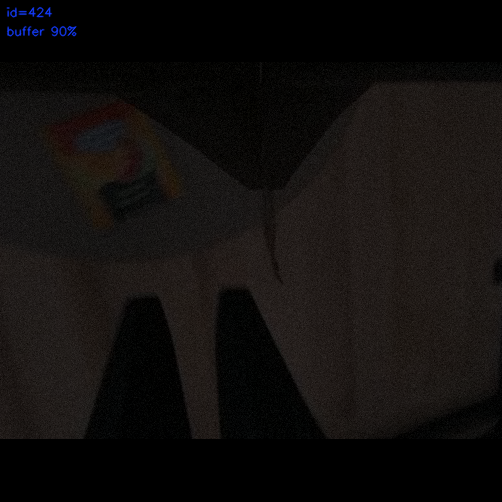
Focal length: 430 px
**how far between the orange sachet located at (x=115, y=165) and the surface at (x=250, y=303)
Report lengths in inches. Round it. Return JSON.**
{"value_in": 9}

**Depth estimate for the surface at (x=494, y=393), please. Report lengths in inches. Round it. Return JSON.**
{"value_in": 19}

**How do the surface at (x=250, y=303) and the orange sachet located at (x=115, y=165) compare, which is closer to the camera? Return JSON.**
{"value": "surface at (x=250, y=303)"}

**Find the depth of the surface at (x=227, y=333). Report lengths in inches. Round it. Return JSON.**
{"value_in": 4}

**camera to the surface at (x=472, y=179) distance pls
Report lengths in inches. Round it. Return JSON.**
{"value_in": 16}

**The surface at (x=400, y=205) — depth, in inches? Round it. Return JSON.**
{"value_in": 15}

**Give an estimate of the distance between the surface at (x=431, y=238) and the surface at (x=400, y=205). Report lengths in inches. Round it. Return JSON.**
{"value_in": 2}

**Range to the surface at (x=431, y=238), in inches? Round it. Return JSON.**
{"value_in": 16}

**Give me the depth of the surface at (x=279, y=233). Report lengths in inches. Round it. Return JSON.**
{"value_in": 14}

